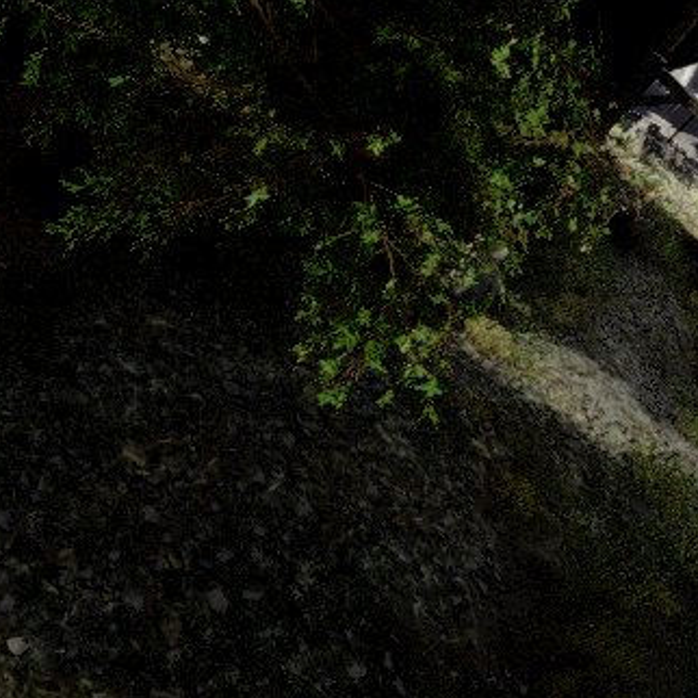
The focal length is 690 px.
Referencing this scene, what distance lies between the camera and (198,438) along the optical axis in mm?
7760

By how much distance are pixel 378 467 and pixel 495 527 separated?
1.87m

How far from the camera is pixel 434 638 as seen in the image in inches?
305

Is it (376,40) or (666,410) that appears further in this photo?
(666,410)

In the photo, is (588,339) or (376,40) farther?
(588,339)

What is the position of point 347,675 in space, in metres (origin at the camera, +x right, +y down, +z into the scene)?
(-0.02, 3.18, 6.80)

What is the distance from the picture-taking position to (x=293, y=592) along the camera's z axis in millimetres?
7142

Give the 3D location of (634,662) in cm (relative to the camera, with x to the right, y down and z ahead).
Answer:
(363, 401, 911)

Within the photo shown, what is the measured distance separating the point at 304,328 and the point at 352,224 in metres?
7.89

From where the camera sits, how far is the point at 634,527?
37.0ft

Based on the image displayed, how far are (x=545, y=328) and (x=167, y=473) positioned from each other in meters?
10.1

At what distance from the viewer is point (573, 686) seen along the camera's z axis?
27.0 ft

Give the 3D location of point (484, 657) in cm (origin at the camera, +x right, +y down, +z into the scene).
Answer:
(151, 348, 795)

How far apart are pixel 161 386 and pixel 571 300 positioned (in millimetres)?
11520

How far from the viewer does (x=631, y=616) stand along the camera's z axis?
9869mm

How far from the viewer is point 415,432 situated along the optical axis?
10.1m

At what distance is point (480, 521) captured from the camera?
31.4 feet

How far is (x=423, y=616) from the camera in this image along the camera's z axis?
25.8 feet

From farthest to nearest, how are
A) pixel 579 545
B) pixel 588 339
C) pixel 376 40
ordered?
pixel 588 339 > pixel 579 545 > pixel 376 40

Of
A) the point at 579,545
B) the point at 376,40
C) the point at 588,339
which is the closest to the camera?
the point at 376,40

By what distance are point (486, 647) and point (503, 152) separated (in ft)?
22.7

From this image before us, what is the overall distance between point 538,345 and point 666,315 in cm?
718

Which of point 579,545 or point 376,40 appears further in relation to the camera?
point 579,545
